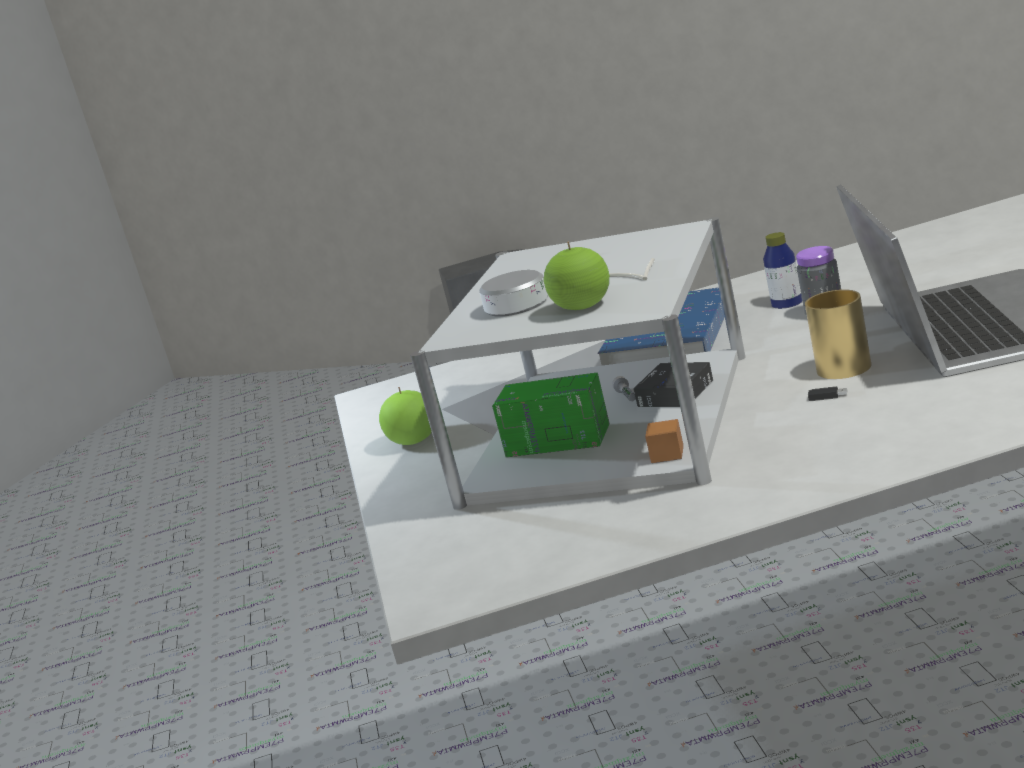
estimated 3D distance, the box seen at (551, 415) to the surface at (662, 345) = 33cm
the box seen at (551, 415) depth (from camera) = 181cm
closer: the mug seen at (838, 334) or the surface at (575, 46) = The mug seen at (838, 334)
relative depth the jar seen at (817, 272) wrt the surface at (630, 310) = 40cm
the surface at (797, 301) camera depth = 218cm
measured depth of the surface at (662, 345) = 207cm
